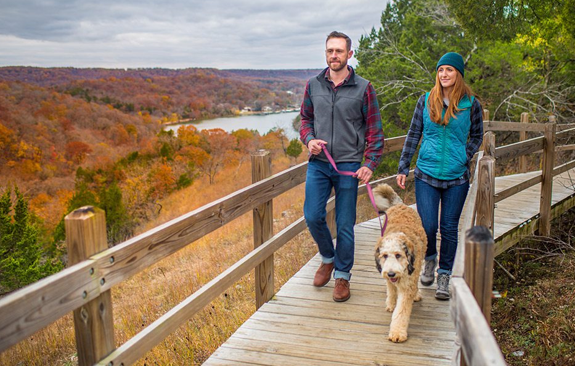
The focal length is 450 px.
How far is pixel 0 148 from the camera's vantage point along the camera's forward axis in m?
55.7

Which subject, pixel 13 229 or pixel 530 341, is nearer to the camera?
pixel 530 341

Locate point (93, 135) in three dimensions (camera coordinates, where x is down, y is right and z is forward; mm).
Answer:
(-7263, -29359, 69728)

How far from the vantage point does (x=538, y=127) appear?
8.23 meters

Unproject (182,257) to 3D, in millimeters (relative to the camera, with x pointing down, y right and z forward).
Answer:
(2620, -3686, 16154)

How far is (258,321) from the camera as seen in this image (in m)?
3.76

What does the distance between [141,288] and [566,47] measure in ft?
43.3

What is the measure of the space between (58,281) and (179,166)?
4733 cm

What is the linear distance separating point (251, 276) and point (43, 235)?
33.1 metres

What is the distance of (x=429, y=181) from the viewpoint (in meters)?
3.81

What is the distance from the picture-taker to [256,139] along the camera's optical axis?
63937 millimetres

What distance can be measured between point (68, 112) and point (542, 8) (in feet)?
256

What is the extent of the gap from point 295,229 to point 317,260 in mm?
697

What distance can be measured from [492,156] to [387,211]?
109cm

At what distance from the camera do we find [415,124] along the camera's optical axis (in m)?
3.97

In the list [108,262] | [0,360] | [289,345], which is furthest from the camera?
[0,360]

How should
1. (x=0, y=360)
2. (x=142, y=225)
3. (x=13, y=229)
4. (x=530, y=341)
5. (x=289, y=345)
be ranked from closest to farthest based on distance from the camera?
1. (x=289, y=345)
2. (x=530, y=341)
3. (x=0, y=360)
4. (x=13, y=229)
5. (x=142, y=225)

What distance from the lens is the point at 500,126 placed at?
333 inches

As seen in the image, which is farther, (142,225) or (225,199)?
(142,225)

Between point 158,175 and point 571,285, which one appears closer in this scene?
point 571,285

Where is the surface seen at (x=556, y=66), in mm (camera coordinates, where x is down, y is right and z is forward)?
(-3882, 8985, 14746)

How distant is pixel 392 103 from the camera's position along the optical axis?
16030 millimetres

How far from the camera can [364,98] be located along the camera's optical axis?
379 centimetres
